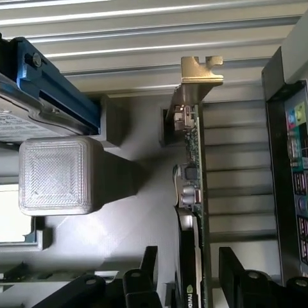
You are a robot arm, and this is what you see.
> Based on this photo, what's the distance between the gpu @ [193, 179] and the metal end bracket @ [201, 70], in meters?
0.067 m.
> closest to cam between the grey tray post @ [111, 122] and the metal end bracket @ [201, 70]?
The metal end bracket.
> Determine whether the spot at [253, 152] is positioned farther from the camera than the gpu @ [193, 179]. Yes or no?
Yes.
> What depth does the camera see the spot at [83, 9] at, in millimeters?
261 mm.
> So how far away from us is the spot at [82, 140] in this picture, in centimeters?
9.3 cm.
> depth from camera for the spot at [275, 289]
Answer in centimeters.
9.1 cm.
